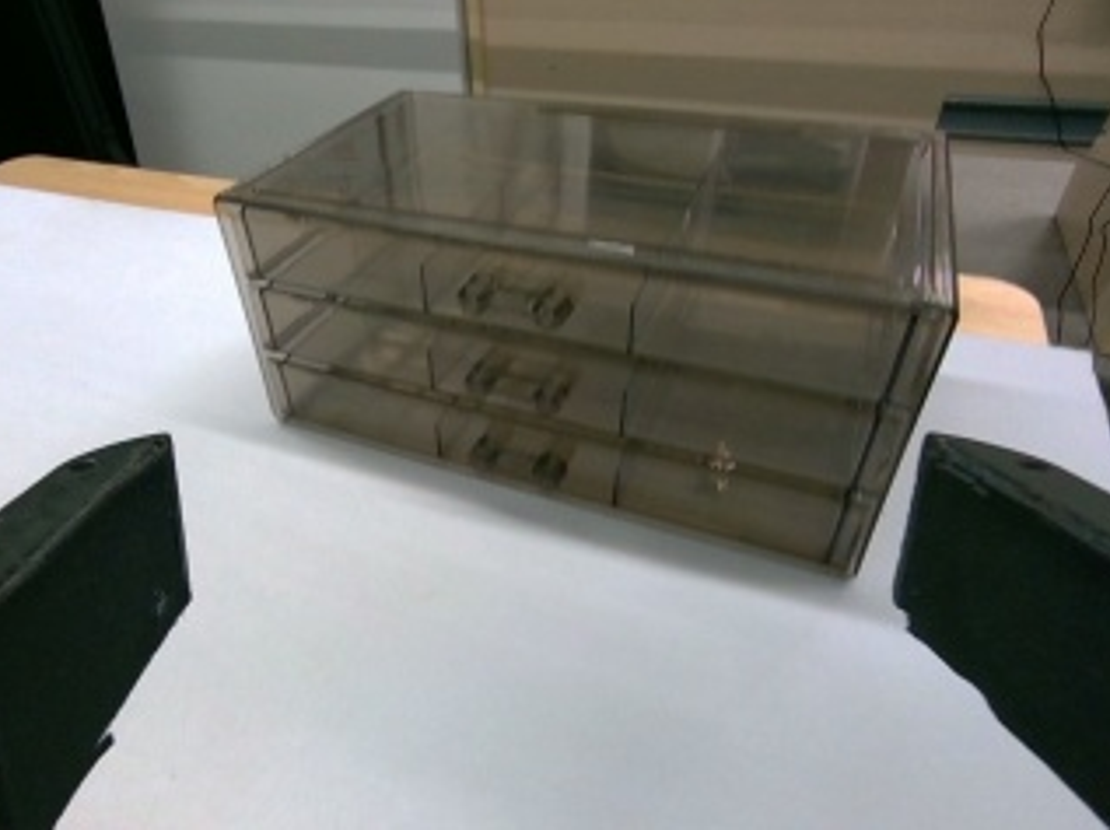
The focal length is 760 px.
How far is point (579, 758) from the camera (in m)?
0.21
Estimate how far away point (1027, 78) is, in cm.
113.4
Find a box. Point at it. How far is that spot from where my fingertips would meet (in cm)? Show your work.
Where the fingertips would meet: pixel (531, 467), depth: about 11.2 cm
Box: pixel (604, 302), depth: about 22.6 cm
Ahead = object depth - fingertip depth = 22.6 - 11.2 = 11.4 cm
Right of the fingertips: about 3.1 cm
Down from the fingertips: about -4.1 cm
Straight-line distance = sqrt(ahead^2 + right^2 + down^2) = sqrt(11.4^2 + 3.1^2 + (-4.1)^2) = 12.5 cm
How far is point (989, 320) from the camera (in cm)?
38.9
